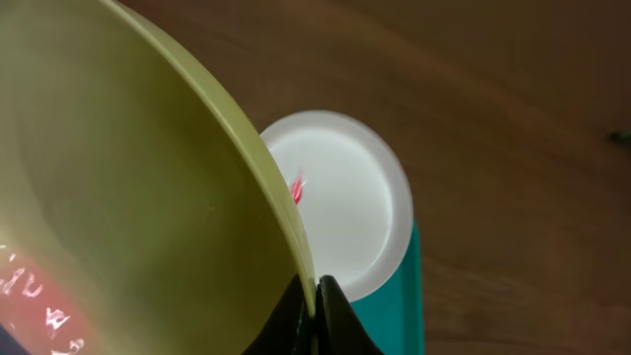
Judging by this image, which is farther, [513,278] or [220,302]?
[513,278]

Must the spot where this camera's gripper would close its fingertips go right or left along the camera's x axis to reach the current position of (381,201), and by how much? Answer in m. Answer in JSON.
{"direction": "right", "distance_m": 0.075}

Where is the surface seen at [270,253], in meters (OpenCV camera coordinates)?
(-0.014, 0.025, 0.103)

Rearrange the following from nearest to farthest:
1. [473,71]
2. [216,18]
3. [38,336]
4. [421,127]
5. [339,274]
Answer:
[38,336], [339,274], [216,18], [421,127], [473,71]

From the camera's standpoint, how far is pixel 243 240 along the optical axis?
0.11 metres

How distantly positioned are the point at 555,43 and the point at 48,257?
88.1 cm

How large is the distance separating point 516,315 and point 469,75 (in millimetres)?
391

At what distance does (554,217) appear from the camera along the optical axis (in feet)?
1.68

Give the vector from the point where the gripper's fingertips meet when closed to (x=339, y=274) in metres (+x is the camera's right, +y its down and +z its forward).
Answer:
(0.026, 0.060, 0.215)

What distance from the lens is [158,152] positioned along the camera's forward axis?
0.11 meters

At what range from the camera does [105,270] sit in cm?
12.5

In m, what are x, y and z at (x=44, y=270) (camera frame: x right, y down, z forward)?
(-0.106, 0.038, 0.126)

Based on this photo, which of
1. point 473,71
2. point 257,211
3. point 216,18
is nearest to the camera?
point 257,211

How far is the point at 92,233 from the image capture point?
0.12 meters

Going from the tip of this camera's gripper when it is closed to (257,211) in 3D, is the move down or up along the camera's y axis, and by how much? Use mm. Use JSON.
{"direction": "up", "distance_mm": 24}

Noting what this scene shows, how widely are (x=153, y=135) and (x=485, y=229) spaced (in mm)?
446

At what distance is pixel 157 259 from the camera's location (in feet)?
0.40

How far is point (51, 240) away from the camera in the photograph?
124 mm

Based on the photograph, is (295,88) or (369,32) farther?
(369,32)

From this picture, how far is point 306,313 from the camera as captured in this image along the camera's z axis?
2.89 inches

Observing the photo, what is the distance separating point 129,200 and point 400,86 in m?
0.44

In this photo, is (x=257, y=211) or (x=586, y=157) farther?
(x=586, y=157)

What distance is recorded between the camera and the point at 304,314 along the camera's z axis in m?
0.07

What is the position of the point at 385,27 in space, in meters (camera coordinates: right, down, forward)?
(0.117, -0.241, 0.515)

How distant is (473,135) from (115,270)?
517mm

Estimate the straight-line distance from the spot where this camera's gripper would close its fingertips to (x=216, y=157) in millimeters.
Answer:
51

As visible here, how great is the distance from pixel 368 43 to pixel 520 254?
37.6cm
